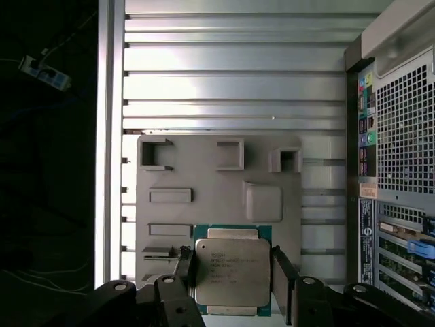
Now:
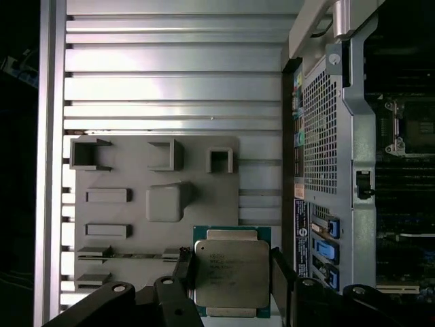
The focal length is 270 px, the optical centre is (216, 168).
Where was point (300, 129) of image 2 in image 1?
[369, 129]
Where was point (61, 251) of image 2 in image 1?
[121, 251]
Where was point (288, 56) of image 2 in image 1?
[359, 55]
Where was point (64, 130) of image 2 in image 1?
[123, 129]
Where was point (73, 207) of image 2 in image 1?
[132, 207]
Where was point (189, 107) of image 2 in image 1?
[250, 106]
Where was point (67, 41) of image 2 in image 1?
[126, 40]
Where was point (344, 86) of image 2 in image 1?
out of view
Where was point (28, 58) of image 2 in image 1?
[46, 57]
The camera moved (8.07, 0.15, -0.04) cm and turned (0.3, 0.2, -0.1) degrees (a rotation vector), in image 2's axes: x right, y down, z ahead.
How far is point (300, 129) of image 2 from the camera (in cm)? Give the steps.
Match in image 1: (369, 129)
Lens distortion: small
Corrected for the turn = (369, 129) rotated by (-0.3, -0.2, 0.1) degrees = (368, 131)
Disparity in x = 368 - 300 = 68 px
Pixels from centre = 368 - 216 = 152 px
Depth = (focal length * move right - pixels from centre * move ahead) / disparity = (270 * 8.07 - 152 * (-0.04)) / 68 = (2178.9 - (-6.08)) / 68 = 2184.98 / 68 = 32.1 cm
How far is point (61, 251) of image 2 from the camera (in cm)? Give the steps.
Match in image 1: (121, 251)
Lens distortion: small
Corrected for the turn = (121, 251) rotated by (-0.3, -0.2, 0.1) degrees = (120, 252)
Disparity in x = 120 - 61 = 59 px
Pixels from centre = 120 - 216 = -96 px
Depth = (focal length * move right - pixels from centre * move ahead) / disparity = (270 * 8.07 - (-96) * (-0.04)) / 59 = (2178.9 - 3.84) / 59 = 2175.06 / 59 = 36.9 cm
